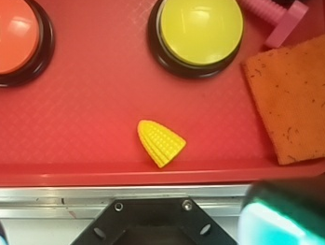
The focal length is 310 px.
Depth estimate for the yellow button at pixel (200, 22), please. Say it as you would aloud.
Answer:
Twenty-six centimetres.
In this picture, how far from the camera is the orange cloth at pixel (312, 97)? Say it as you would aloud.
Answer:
Twenty-eight centimetres.
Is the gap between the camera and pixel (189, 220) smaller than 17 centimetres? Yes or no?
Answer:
No.
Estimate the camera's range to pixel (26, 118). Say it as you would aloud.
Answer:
Twenty-seven centimetres.
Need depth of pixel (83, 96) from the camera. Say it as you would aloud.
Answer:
Twenty-eight centimetres.
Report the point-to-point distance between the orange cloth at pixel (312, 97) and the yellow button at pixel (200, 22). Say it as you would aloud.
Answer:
Twelve centimetres.
